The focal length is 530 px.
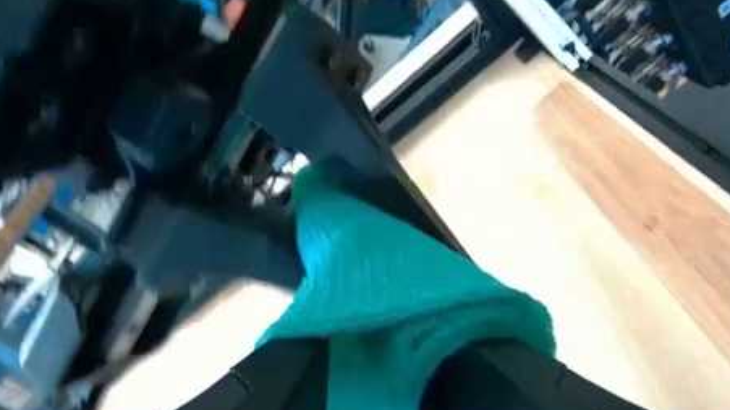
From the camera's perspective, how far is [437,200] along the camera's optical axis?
462mm

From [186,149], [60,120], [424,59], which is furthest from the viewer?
[424,59]

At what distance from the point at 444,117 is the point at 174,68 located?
0.424 metres

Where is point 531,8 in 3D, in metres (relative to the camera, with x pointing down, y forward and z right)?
(-0.165, 0.461, 0.140)

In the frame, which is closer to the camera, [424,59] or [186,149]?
[186,149]

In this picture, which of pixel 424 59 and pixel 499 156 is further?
pixel 424 59

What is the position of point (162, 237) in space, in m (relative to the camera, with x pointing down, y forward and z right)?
(0.009, 0.146, -0.058)

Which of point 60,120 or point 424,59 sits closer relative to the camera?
point 60,120

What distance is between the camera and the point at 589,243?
324 millimetres

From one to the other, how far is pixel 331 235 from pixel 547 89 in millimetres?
383

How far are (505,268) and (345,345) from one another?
0.926ft

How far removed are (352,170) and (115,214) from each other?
70mm

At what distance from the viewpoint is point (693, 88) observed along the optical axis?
22.78 inches

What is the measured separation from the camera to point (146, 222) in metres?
0.147

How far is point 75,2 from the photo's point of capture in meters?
0.104

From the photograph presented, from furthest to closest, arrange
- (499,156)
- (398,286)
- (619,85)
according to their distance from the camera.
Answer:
(499,156)
(619,85)
(398,286)

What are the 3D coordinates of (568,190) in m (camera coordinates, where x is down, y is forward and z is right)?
(-0.009, 0.365, 0.138)

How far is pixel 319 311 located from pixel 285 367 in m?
0.020

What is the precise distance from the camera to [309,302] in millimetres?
97

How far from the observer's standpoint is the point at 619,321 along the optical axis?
280mm

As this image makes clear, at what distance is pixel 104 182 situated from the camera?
146 mm

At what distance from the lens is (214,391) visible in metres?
0.065

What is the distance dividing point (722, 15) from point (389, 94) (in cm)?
33.2
